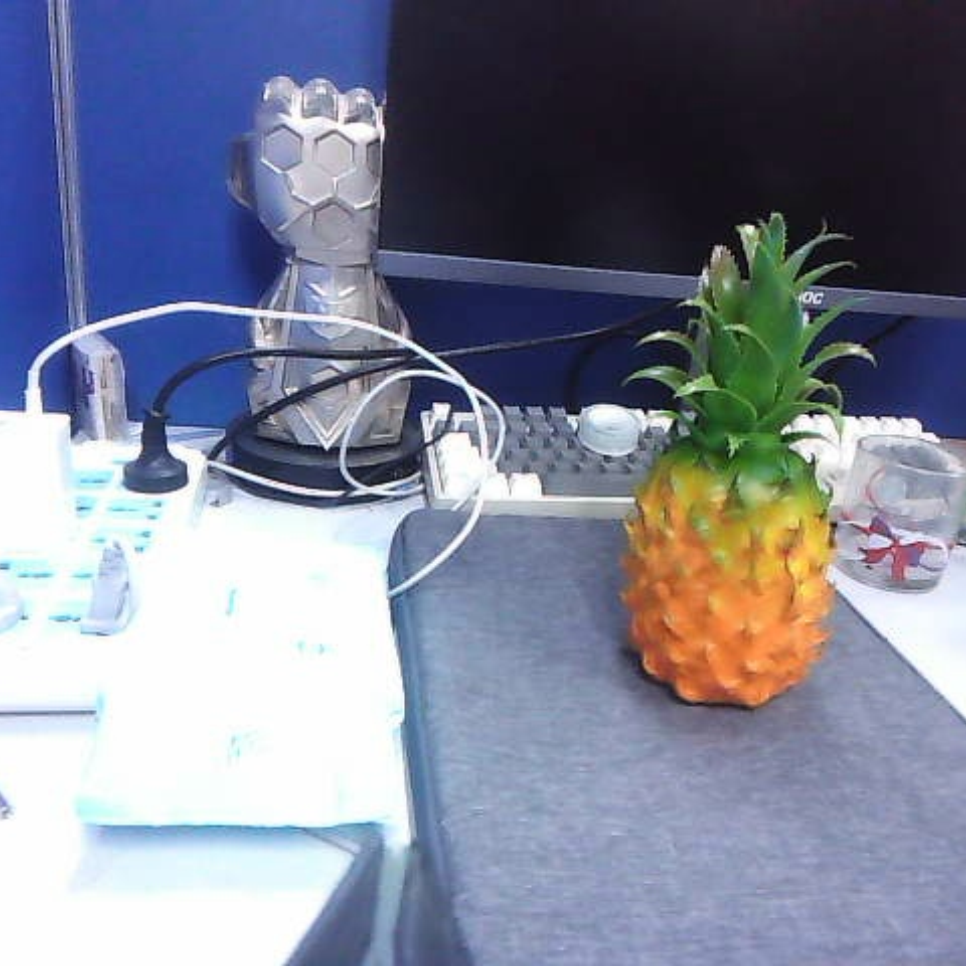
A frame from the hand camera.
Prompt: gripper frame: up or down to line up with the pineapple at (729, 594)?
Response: In the tool frame, the vertical direction toward the pineapple at (729, 594) is down.

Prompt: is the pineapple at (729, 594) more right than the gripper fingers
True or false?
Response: True

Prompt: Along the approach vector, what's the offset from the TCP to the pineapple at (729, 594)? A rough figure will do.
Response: The axial distance from the jaws to the pineapple at (729, 594) is 11 in.

